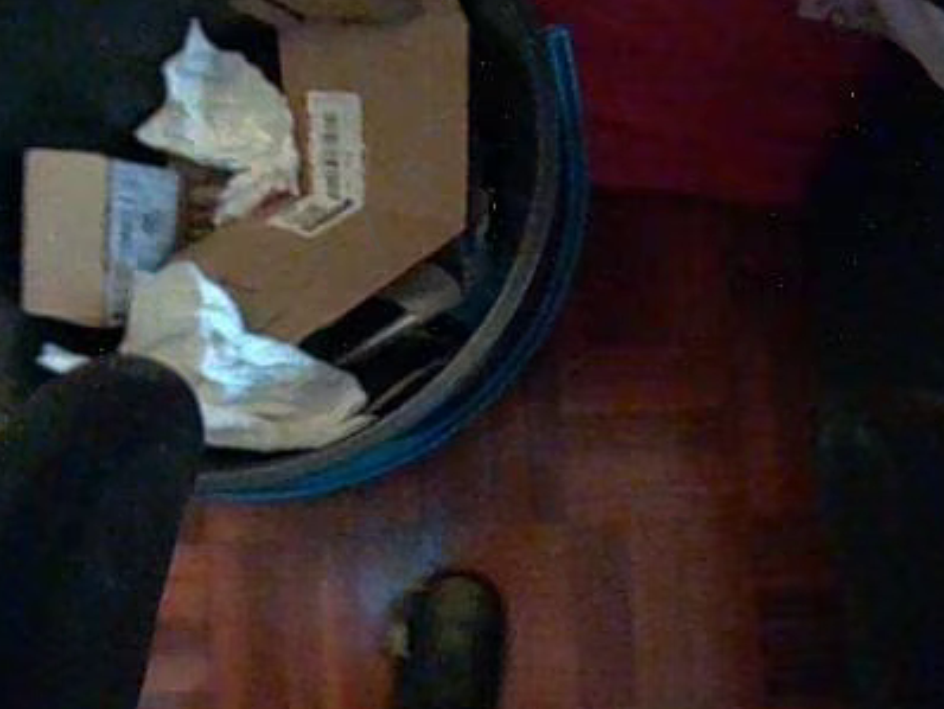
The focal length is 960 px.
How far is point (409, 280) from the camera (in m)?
0.49
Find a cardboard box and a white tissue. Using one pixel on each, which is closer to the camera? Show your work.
Cardboard box: at (103, 216), depth ~ 46.2 cm
White tissue: at (224, 117), depth ~ 55.0 cm
Comparison: 46.2 < 55.0
Closer to the camera: cardboard box
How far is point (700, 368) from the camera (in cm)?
66.8
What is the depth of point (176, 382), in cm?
10.0
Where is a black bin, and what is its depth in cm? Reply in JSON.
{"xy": [43, 20], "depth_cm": 46.3}
